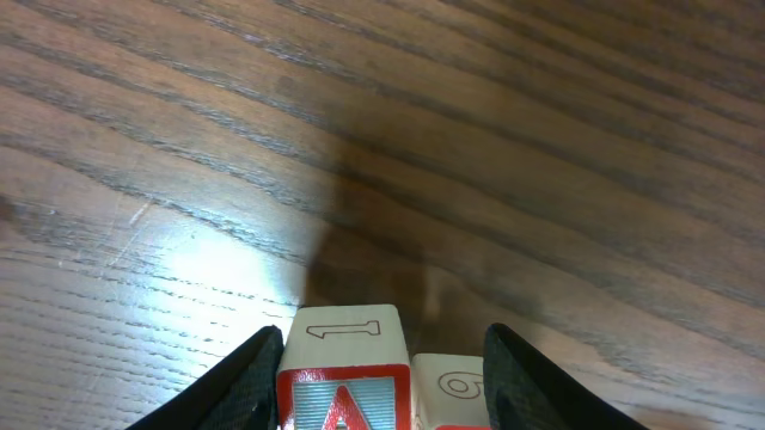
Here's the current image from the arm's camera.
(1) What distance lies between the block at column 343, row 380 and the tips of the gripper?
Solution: around 1.3 centimetres
